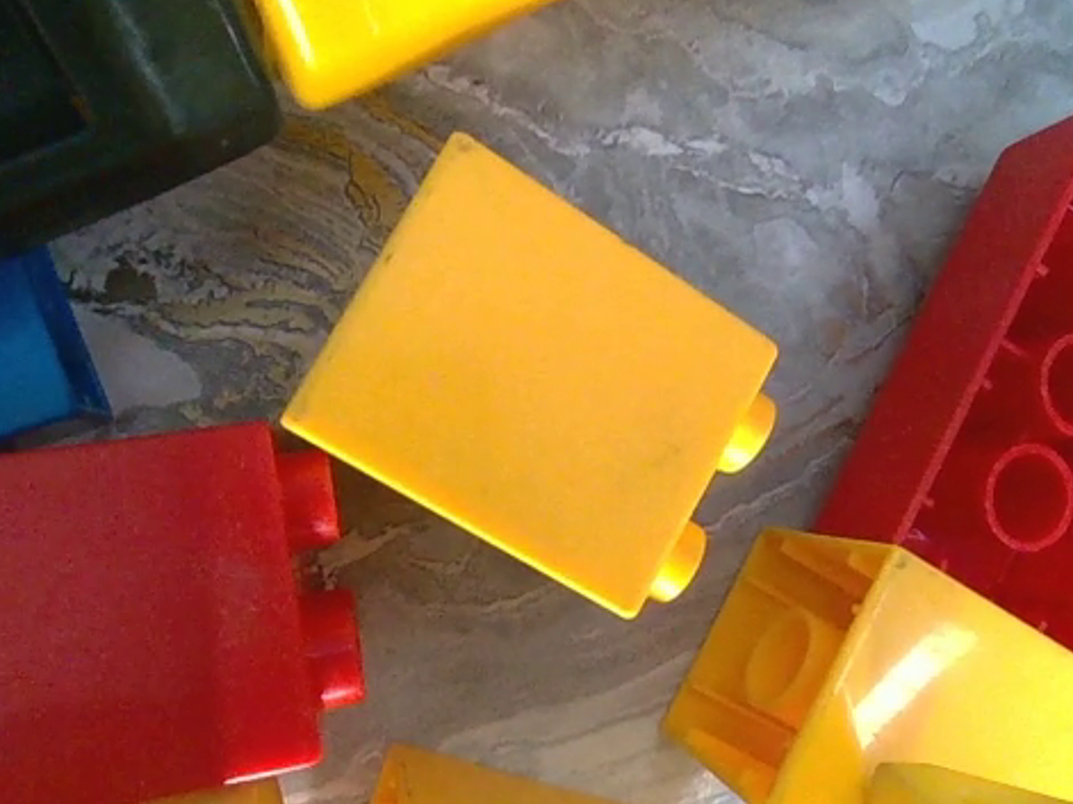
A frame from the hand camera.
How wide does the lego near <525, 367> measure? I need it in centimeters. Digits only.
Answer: 3.8
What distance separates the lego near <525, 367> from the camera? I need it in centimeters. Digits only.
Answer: 8.4
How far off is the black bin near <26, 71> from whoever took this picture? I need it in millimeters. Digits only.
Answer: 69
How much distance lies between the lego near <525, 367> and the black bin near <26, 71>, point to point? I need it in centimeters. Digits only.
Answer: 4.6
